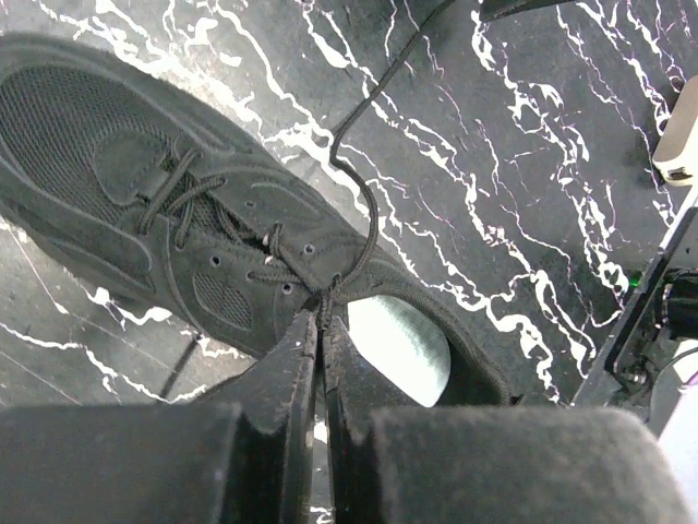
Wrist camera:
how far away is the spot at pixel (x=560, y=242) from the camera in this shot
Roughly 394 millimetres
Depth-wise, the spot at pixel (x=532, y=203) or the spot at pixel (x=221, y=36): which comes first?
The spot at pixel (x=221, y=36)
Is the camera more than 800 millimetres away from the spot at pixel (x=544, y=25)?
No
How far back from the lens is the spot at pixel (x=428, y=59)?
Roughly 326 millimetres
Let me check the distance from the spot at pixel (x=221, y=36) to the spot at pixel (x=560, y=242).
Roughly 299 millimetres
